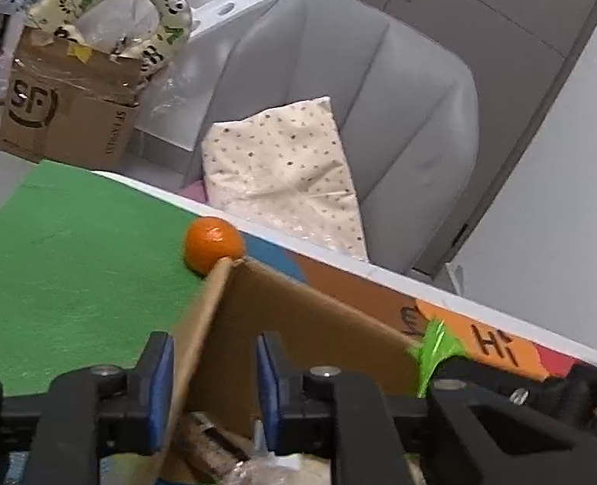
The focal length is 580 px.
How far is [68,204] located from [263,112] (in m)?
0.581

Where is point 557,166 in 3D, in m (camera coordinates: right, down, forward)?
(0.857, -0.233, 1.741)

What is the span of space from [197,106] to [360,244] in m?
1.000

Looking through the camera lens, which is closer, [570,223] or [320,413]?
[320,413]

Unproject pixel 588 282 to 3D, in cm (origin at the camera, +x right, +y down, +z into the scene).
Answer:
(79.7, 11.7, 142.6)

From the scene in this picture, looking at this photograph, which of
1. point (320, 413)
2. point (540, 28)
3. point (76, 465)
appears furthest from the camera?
point (540, 28)

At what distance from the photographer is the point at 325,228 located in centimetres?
95.8

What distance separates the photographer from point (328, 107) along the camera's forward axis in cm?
96.2

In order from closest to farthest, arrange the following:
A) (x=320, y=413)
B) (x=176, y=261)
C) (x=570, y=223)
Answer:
(x=320, y=413) < (x=176, y=261) < (x=570, y=223)

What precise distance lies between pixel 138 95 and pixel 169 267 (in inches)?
49.95

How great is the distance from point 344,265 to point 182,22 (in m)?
1.124

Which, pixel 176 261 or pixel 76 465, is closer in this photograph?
pixel 76 465

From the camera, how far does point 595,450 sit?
0.239ft

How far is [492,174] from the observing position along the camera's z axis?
202.3 cm

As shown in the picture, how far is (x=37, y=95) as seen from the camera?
1471 millimetres

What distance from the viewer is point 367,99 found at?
3.273ft

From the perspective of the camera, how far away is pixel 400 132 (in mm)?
995

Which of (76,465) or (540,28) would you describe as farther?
(540,28)

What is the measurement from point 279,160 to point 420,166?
24.9cm

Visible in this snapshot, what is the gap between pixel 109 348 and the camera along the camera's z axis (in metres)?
0.297

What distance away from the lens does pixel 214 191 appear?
0.886 m

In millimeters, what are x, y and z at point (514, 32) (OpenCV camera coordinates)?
(749, -685, 1748)

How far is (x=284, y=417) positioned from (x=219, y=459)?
14.3 cm
